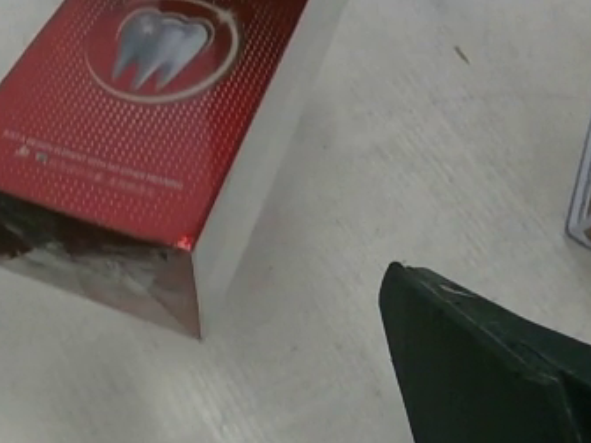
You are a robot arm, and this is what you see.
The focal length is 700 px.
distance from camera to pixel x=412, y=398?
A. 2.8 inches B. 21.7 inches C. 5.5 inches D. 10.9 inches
C

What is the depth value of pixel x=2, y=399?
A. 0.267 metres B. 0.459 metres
A

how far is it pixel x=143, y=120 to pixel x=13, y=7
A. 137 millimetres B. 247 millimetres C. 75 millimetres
B

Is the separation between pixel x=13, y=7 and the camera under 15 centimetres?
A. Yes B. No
B

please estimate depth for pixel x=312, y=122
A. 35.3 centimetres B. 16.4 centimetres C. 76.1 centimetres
A

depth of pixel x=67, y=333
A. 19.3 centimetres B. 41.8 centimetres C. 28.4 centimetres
C

